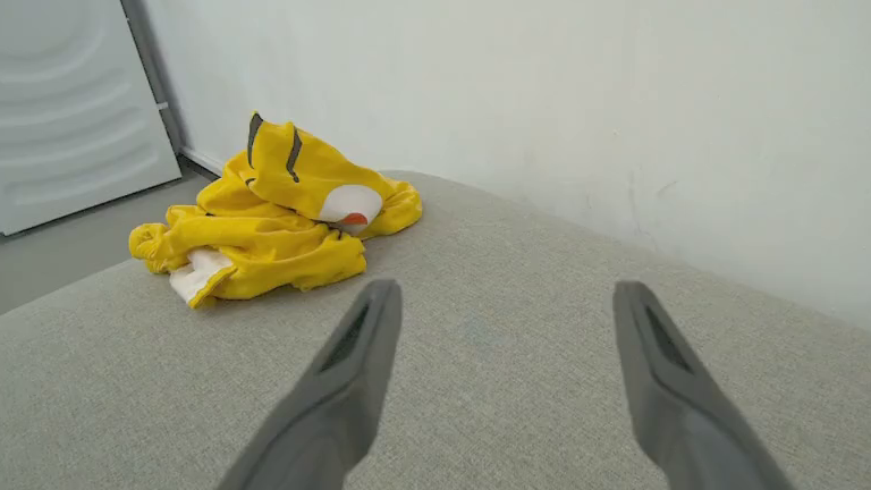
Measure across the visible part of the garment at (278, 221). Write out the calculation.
Actual span ≈ 14.2 cm
Endpoints: (190, 306), (345, 158)
Apparent span = √((345 − 190)² + (306 − 158)²) = 214 px
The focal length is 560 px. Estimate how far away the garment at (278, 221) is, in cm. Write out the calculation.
Depth = focal length × actual span ÷ apparent span = 560 × 14.2 ÷ 214 = 37.2 cm
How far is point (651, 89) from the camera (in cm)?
51.2
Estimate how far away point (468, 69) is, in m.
0.674
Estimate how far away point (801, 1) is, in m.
0.397
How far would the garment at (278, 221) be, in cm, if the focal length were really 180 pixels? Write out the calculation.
Depth = focal length × actual span ÷ apparent span = 180 × 14.2 ÷ 214 = 11.9 cm
